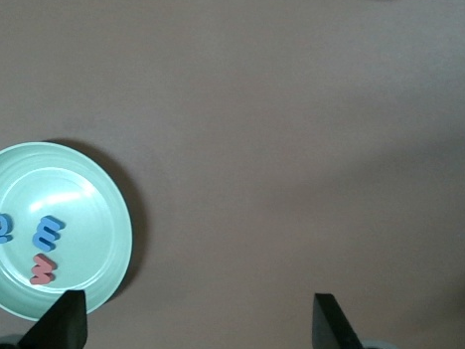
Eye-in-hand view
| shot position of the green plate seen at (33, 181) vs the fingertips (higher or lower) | Higher. |
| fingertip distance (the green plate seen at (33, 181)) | 0.339 m. |
